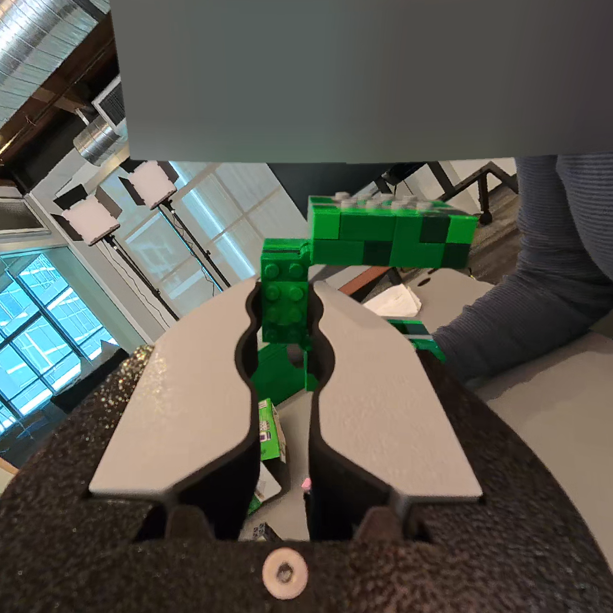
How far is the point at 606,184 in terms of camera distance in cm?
28.1

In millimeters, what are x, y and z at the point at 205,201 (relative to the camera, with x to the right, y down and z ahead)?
(-1229, -1248, 4396)

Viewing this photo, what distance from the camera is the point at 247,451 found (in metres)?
0.069

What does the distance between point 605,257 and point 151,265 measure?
4809 millimetres

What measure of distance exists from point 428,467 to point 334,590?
28mm

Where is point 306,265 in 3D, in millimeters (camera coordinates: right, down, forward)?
(-1, -13, 122)

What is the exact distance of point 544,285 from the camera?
0.428 meters

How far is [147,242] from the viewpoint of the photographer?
450.3cm

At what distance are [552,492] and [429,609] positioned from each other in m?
0.033

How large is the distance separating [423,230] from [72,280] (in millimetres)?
5025

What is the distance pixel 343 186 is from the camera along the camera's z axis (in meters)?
2.972

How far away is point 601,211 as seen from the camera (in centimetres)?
29.5

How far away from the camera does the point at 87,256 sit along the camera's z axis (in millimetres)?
4140

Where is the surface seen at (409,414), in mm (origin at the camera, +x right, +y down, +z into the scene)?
(20, 22, 79)

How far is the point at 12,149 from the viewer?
11.841 feet

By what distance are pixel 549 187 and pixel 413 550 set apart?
40.9 cm

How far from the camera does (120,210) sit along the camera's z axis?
1.994m
